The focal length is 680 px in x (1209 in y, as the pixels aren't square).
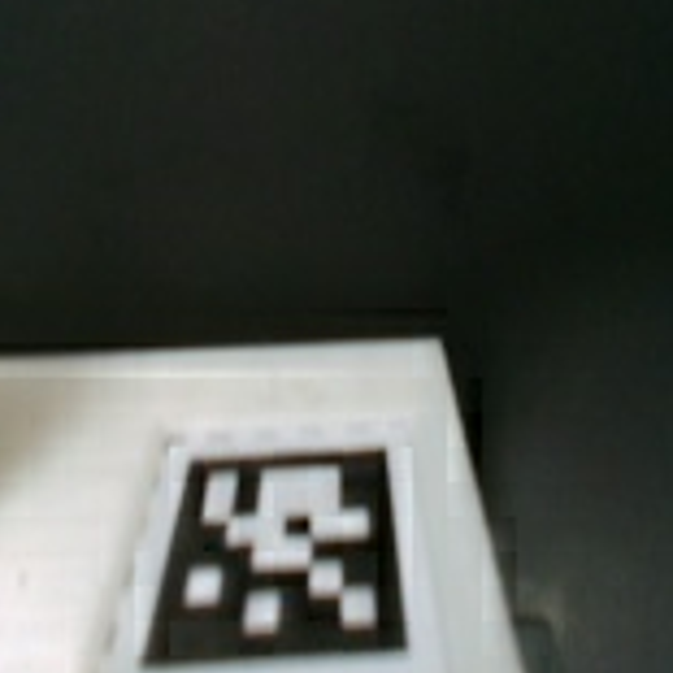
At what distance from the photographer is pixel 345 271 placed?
93 millimetres

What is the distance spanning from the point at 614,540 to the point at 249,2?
6.7 centimetres

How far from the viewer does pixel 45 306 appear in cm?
9.5

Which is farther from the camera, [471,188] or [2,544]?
[471,188]

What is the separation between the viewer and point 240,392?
83 mm

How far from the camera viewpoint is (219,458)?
7.4cm

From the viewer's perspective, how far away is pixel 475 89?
8.8cm

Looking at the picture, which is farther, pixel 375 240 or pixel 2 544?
pixel 375 240

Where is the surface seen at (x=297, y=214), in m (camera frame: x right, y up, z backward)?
(-0.005, 0.009, -0.092)

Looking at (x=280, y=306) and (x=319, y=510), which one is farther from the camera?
(x=280, y=306)

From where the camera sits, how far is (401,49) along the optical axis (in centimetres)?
8.8

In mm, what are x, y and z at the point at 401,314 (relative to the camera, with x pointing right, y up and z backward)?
(9, 2, -94)

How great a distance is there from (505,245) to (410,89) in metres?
0.018

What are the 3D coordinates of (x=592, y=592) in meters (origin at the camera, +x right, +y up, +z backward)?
(0.038, -0.021, -0.101)

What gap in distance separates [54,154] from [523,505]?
70 mm

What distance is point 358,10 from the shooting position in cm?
8.7

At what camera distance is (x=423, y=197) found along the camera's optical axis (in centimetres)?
9.1

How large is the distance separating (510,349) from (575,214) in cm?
1.3

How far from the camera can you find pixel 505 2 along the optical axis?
0.087 metres

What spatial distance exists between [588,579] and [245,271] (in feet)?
0.182
